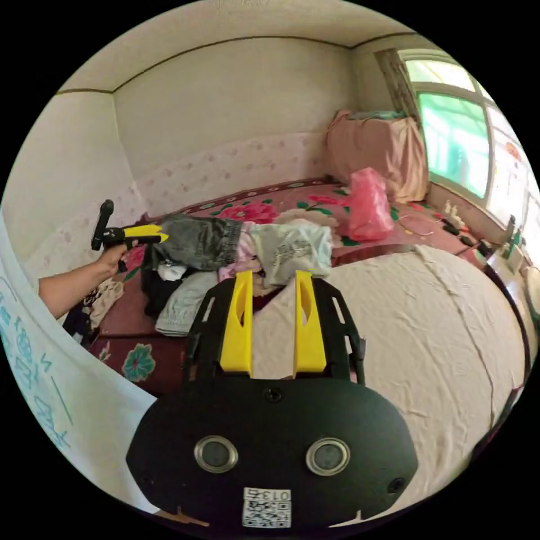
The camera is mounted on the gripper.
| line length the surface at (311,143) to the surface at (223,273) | 1699 mm |
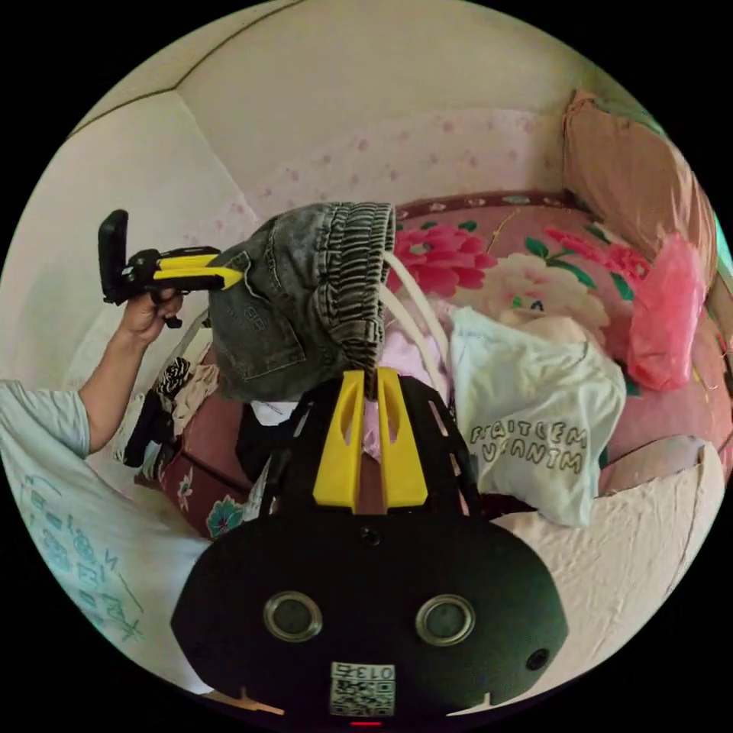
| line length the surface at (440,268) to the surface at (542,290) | 330 mm |
